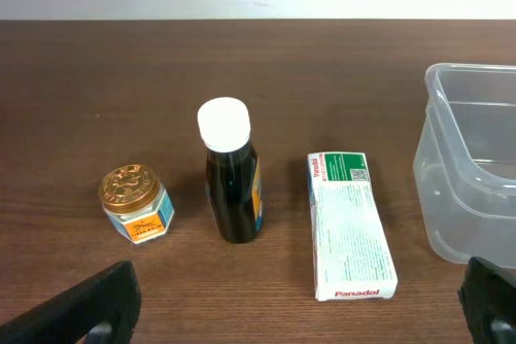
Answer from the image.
As seen in the photo, from the gripper the small gold-lidded jar is off to the left.
The photo shows the white cap at (224, 117), relative to the small gold-lidded jar, on the right.
For the small gold-lidded jar versus the white cap at (224, 117) in the camera frame, the vertical direction is down.
